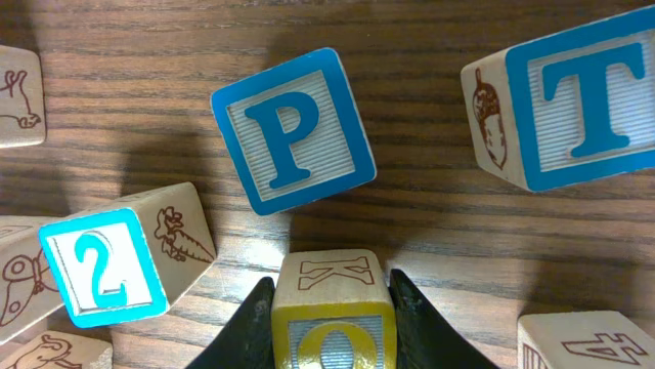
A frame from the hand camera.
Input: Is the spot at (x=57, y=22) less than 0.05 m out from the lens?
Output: No
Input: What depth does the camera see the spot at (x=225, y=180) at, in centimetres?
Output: Maybe 10.8 cm.
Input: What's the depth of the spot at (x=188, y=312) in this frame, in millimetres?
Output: The depth is 120 mm.
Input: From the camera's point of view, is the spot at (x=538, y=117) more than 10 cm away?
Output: No
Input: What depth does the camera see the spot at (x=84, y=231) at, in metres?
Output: Maybe 0.083 m.
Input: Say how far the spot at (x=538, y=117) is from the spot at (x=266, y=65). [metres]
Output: About 0.072 m apart.
